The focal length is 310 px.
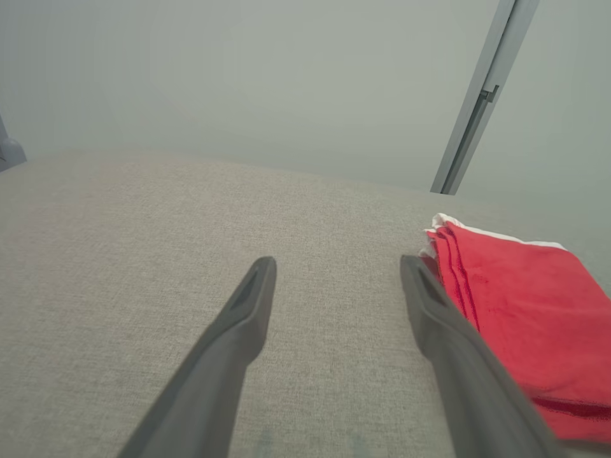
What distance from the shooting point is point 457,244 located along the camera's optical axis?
0.231 m

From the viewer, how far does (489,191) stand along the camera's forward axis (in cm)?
74.1

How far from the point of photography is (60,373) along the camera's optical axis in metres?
0.180

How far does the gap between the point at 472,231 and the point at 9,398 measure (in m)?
0.313

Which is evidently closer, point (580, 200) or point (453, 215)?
point (453, 215)

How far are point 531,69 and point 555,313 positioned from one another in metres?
0.630

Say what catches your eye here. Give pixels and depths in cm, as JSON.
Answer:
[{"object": "garment", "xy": [547, 325], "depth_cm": 18.2}]

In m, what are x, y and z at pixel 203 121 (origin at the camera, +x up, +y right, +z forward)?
(0.219, -0.207, 0.666)

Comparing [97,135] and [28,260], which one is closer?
[28,260]

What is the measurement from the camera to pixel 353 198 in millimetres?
380

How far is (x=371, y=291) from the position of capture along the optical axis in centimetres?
24.4

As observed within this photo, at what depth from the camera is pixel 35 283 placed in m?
0.230

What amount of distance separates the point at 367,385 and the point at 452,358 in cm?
13.3

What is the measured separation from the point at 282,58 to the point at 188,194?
1.254ft

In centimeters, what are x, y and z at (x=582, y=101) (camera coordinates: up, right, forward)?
(27.8, 59.9, 60.0)

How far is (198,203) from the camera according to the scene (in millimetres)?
332

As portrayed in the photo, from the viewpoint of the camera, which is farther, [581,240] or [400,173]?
[400,173]

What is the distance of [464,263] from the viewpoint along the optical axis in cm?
21.3
